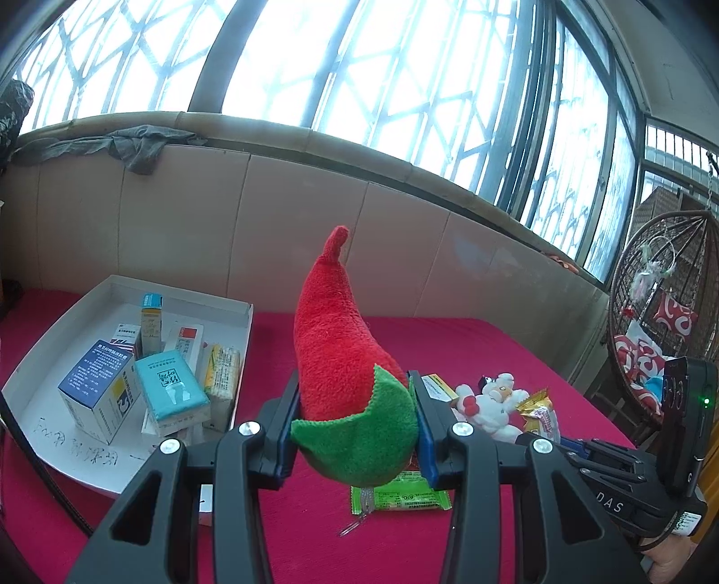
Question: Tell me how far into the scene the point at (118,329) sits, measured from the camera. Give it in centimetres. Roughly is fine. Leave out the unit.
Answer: 23

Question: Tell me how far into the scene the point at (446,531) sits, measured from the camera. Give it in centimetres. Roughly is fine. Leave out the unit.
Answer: 18

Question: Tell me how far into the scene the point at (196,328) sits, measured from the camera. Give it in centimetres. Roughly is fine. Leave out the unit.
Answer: 30

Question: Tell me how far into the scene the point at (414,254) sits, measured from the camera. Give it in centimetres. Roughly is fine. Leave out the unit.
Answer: 54

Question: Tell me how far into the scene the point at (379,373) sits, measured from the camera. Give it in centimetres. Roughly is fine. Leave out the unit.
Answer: 9

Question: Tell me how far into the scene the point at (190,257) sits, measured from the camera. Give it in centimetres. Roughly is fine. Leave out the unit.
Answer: 37

